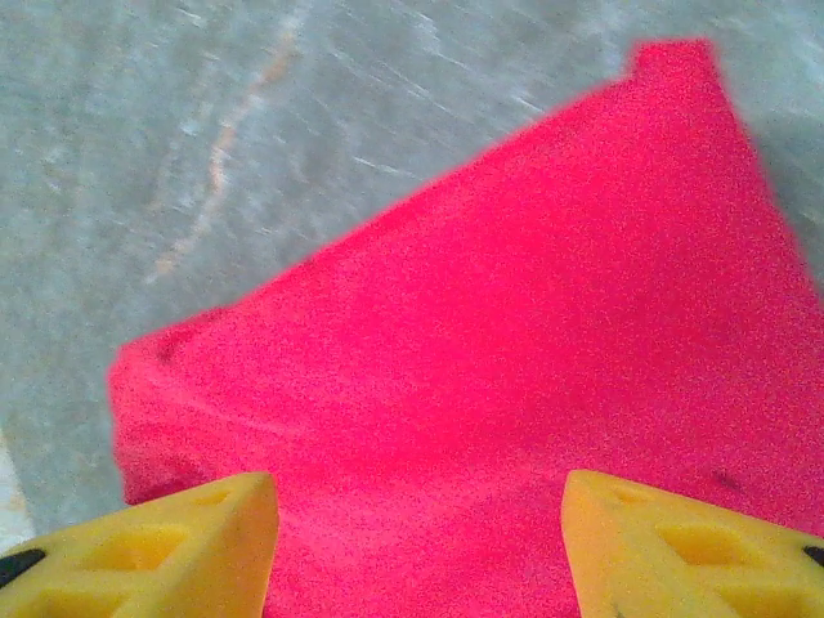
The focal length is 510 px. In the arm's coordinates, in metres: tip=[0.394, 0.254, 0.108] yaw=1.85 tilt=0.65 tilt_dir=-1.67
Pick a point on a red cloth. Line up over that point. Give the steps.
Red cloth: pixel (594, 299)
Going straight down, the gripper lands at: (575, 363)
Offset right in the picture ≈ 0.014 m
Offset up in the picture ≈ 0.029 m
Picture right, in the arm's axes = (cos(yaw), sin(yaw)) = (cos(1.85), sin(1.85)) = (-0.276, 0.961)
Picture up, in the arm's axes = (-sin(yaw), cos(yaw)) = (-0.961, -0.276)
Move = offset right × picture right + offset up × picture up = 0.014 × (-0.276, 0.961) + 0.029 × (-0.961, -0.276) = (-0.032, 0.005) m
Goal = tip + move = (0.394, 0.254) + (-0.032, 0.005) = (0.362, 0.259) m
Distance to move = √((-0.032)² + 0.005²) = 0.032 m
Lined up before moving (within 0.02 m)? 0.032 ≥ 0.02, so no
